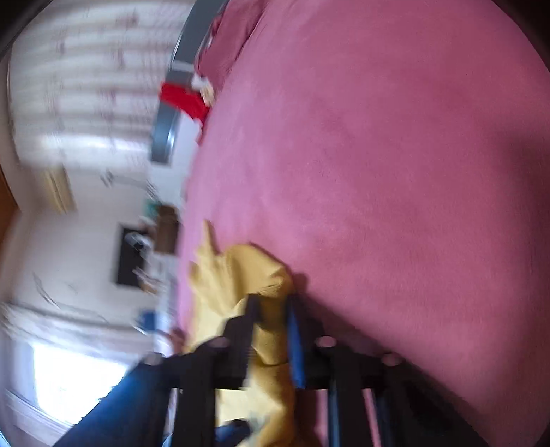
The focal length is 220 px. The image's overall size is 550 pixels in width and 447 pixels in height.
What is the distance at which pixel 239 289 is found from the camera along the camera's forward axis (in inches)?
7.07

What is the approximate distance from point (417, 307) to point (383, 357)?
0.077ft

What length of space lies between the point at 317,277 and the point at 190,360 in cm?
7.6

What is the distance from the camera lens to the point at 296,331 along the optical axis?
8.3 centimetres

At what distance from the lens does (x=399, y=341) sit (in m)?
0.064

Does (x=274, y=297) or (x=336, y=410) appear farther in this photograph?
(x=274, y=297)

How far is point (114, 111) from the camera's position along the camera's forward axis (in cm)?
128.1

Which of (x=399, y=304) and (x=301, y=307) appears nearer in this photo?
(x=399, y=304)

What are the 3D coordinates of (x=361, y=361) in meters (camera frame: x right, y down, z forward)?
(0.033, 0.051, 0.065)

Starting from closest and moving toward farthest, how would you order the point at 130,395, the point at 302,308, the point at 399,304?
the point at 130,395, the point at 399,304, the point at 302,308

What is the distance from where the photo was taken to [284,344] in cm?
10.9

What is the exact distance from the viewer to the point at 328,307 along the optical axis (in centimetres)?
10.1

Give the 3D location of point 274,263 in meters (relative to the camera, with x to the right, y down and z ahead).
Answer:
(0.000, 0.027, 0.147)

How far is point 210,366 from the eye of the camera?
5.9cm

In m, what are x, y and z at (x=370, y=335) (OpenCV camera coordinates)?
(0.040, 0.046, 0.076)

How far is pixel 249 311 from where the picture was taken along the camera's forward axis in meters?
0.100

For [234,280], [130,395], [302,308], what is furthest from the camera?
[234,280]

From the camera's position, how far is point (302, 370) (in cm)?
6.3

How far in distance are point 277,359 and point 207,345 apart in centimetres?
5.5

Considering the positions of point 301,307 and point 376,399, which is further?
point 301,307

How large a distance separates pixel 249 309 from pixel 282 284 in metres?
0.031

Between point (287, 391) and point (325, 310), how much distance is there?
54mm
